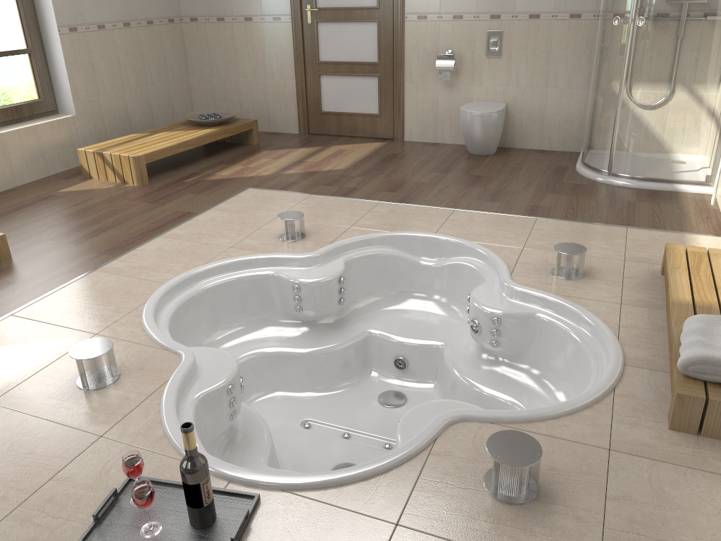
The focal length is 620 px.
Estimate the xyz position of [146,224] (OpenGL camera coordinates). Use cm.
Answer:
(-131, 28, -381)

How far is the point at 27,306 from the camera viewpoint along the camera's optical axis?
284cm

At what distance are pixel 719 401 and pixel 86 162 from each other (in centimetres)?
444

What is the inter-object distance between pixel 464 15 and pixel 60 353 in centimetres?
405

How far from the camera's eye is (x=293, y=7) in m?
5.55

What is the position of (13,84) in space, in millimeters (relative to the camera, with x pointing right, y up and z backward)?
(-2615, 1404, -4709)

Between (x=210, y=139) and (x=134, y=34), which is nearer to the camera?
(x=210, y=139)

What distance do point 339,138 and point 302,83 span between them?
0.62m

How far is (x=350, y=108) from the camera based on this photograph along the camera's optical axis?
227 inches

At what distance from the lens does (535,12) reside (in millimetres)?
4833

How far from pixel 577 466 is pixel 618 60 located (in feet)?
10.3

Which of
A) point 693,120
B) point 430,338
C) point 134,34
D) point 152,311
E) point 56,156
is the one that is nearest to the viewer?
point 152,311

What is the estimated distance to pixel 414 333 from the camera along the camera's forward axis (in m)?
3.30

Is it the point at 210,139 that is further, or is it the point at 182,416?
the point at 210,139

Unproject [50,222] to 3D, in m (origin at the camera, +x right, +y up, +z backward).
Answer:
(-1.92, 0.29, -3.87)

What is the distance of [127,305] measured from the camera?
283cm

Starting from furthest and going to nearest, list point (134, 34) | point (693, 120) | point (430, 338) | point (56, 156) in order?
point (134, 34), point (56, 156), point (693, 120), point (430, 338)

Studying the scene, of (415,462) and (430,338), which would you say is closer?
(415,462)

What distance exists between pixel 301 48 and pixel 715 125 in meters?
3.46

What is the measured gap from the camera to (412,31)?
17.2 ft

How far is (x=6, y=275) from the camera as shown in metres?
3.16

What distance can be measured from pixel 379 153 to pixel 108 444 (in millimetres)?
3746

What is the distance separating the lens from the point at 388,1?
17.2ft
